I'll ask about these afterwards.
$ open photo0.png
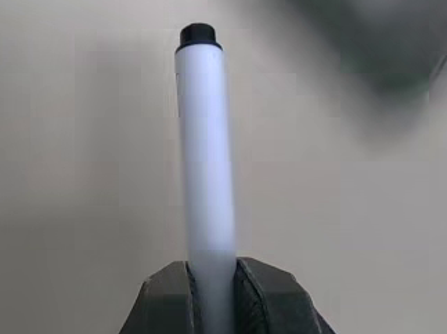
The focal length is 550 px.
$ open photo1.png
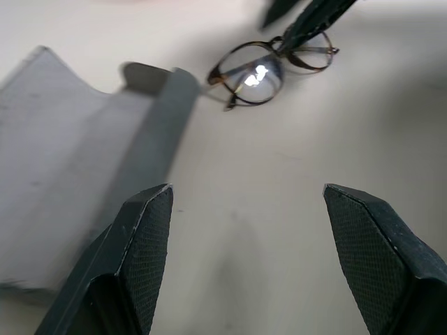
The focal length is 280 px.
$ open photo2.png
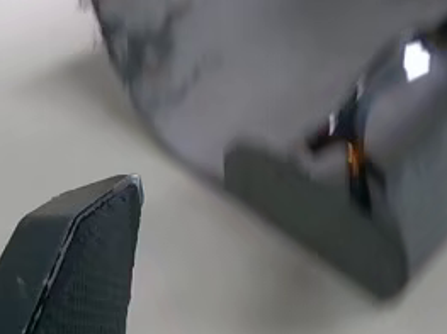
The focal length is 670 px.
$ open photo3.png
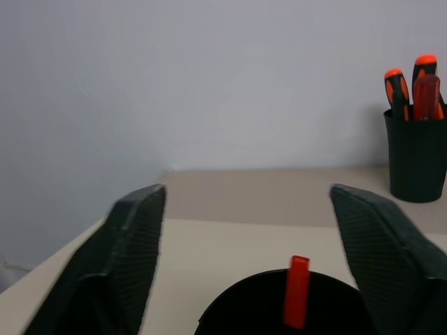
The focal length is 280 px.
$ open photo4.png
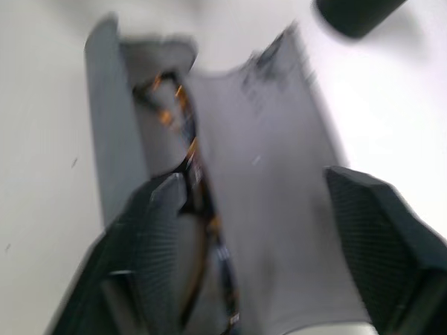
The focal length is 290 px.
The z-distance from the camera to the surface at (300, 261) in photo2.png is 0.17 m.
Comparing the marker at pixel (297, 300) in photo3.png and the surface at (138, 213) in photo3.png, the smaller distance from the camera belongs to the surface at (138, 213) in photo3.png.
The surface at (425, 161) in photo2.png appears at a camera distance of 0.15 m.
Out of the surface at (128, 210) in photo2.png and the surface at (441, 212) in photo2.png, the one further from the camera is the surface at (441, 212) in photo2.png.
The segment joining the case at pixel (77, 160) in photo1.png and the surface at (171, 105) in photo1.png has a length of 0.07 m.
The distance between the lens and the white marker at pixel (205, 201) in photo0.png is 0.09 m.
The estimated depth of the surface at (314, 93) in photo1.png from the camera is 0.21 m.
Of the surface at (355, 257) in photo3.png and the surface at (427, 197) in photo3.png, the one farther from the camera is the surface at (427, 197) in photo3.png.
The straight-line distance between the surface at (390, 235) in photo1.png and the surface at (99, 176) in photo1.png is 0.16 m.
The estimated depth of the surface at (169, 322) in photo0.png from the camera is 0.07 m.
